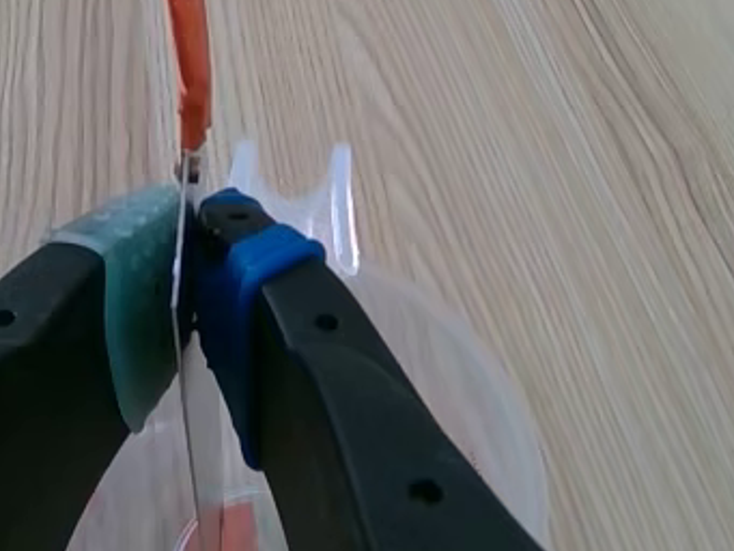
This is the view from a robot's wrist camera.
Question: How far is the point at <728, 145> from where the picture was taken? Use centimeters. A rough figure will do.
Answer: 32 cm.

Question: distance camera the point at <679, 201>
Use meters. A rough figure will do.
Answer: 0.30 m.

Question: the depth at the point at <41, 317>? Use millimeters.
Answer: 86 mm.

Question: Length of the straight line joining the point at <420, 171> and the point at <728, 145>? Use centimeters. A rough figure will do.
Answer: 11 cm.

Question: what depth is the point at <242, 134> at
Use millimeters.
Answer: 296 mm.

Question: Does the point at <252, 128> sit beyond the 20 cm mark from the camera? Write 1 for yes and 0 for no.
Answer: 1

